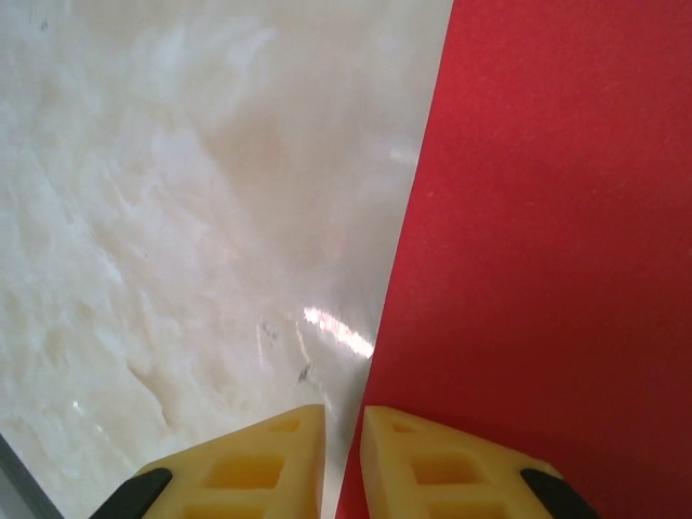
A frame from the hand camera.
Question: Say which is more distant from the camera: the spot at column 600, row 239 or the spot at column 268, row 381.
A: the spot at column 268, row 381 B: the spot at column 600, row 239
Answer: A

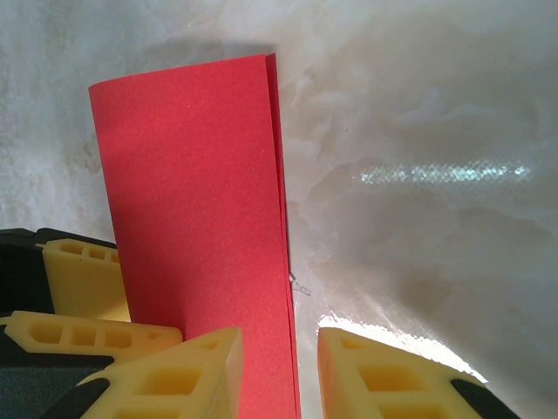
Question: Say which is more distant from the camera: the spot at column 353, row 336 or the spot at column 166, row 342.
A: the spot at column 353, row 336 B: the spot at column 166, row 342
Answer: B

